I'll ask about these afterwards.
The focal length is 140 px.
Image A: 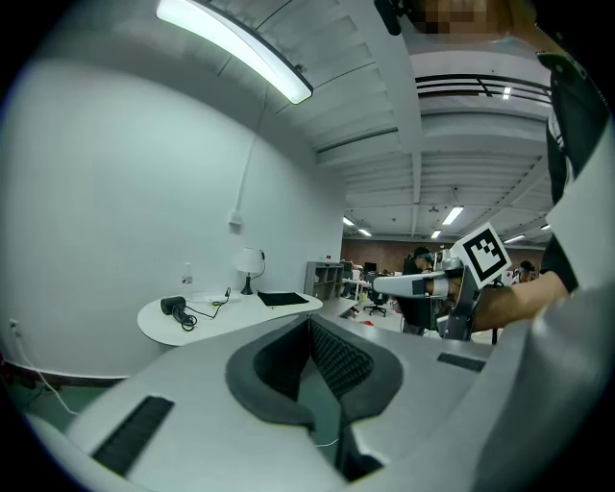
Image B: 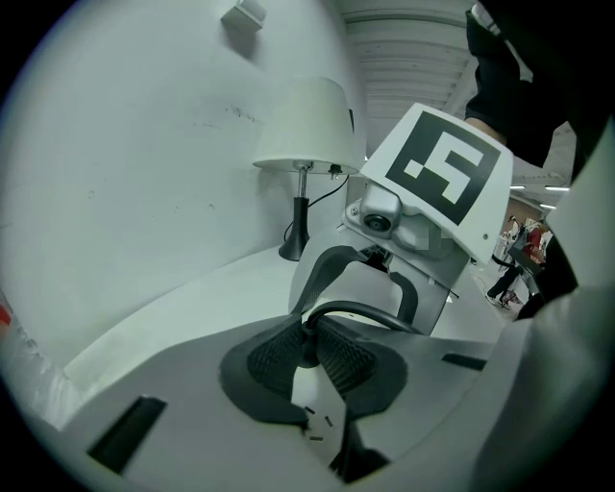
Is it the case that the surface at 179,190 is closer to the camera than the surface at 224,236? Yes
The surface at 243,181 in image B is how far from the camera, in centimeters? Roughly 27 cm.
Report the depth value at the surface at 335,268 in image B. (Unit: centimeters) Looks like 14 cm.
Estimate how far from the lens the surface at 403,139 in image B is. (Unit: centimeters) Roughly 6 cm.
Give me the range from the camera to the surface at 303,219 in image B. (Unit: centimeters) It's roughly 32 cm from the lens.
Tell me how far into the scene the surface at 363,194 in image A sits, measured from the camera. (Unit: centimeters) The depth is 308 cm.
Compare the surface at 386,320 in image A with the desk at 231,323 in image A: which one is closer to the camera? Closer: the desk at 231,323 in image A
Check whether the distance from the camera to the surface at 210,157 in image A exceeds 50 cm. Yes
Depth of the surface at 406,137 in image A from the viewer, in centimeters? Approximately 108 cm.
